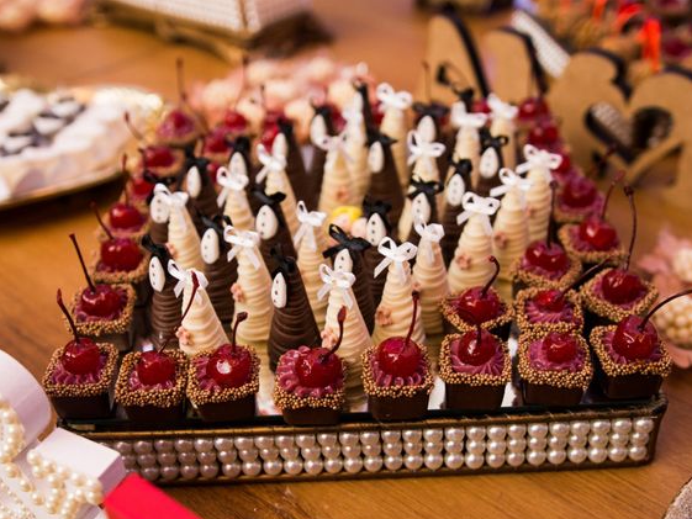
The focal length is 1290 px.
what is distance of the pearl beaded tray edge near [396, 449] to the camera About 0.595 meters from the camera.
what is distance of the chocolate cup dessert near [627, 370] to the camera About 0.576 meters from the camera.
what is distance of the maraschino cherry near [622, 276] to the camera About 0.617 meters from the camera.
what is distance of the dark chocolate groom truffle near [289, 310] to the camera About 0.598 meters from the camera.
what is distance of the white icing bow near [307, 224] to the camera About 0.627 meters from the camera.
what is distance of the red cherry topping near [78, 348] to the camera About 0.586 meters from the camera.
